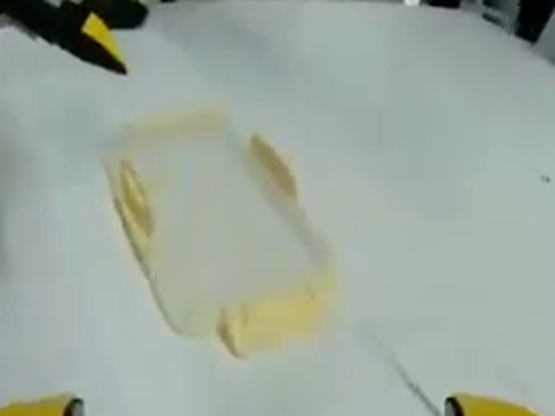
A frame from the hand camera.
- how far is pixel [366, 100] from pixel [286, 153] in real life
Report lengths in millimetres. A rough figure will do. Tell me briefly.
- That's roughly 149 mm.
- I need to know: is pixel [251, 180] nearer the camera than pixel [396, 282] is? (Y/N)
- N
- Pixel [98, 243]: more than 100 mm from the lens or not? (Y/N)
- Y
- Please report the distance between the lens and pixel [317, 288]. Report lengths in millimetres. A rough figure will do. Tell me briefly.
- That's 254 mm.
